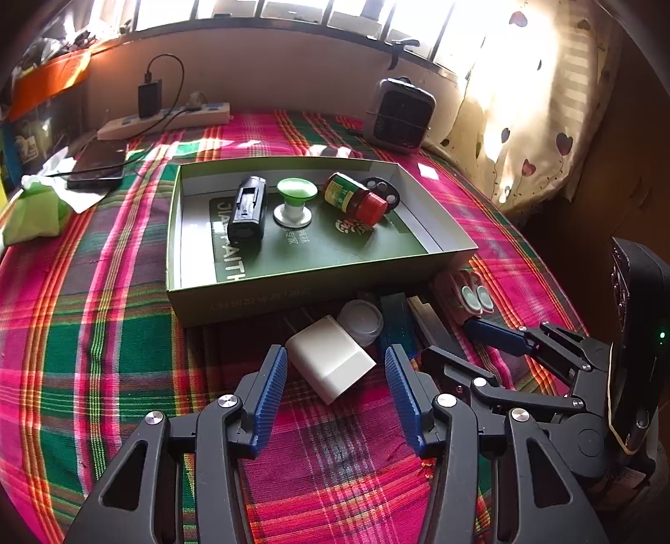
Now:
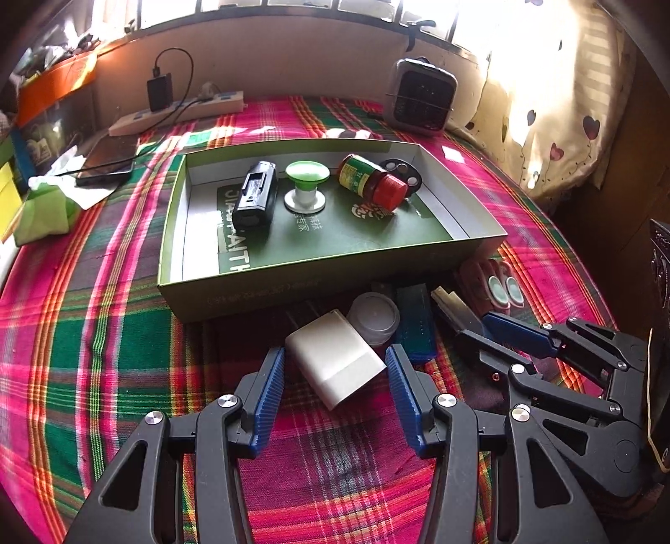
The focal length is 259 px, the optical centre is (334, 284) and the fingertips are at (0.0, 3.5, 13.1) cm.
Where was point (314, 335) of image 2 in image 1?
[312, 338]
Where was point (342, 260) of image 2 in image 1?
[331, 271]
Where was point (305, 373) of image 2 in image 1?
[303, 372]
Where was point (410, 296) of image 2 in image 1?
[391, 304]
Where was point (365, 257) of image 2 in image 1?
[351, 269]
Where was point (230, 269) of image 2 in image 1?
[227, 278]
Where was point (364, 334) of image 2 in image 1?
[354, 336]
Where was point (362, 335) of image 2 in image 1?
[353, 337]
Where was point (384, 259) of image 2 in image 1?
[368, 271]
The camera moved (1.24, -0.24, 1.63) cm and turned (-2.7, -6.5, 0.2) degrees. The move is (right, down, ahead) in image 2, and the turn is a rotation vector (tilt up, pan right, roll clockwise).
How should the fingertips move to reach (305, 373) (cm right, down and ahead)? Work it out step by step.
Same point in image 1: (303, 372)
Lens distortion: small
With the camera's turn undone = (303, 372) rotated by (2.7, 6.5, -0.2) degrees = (333, 358)
Parallax in x = 333 - 305 = 28 px
Pixels from centre = 333 - 334 = -1 px
Depth = (focal length * move right - pixels from centre * move ahead) / parallax = (259 * 1.24 - (-1) * 1.63) / 28 = (321.16 - (-1.63)) / 28 = 322.79 / 28 = 11.5 cm
Right of the camera ~ -1.4 cm
Down from the camera ~ 4.2 cm
From the fingertips = (right, down, depth) - fingertips = (-1.4, 4.2, 11.5) - (0.0, 3.5, 13.1) = (-1.4, 0.7, -1.6) cm
Between the fingers? yes
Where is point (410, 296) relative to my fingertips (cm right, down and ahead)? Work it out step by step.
Same point in image 1: (391, 304)
Lens distortion: too large to triangulate
Depth ~ 15.0 cm
Right of the camera ~ 4.6 cm
Down from the camera ~ 0.8 cm
From the fingertips = (right, down, depth) - fingertips = (4.6, 0.8, 15.0) - (0.0, 3.5, 13.1) = (4.6, -2.7, 1.9) cm
Between the fingers? no
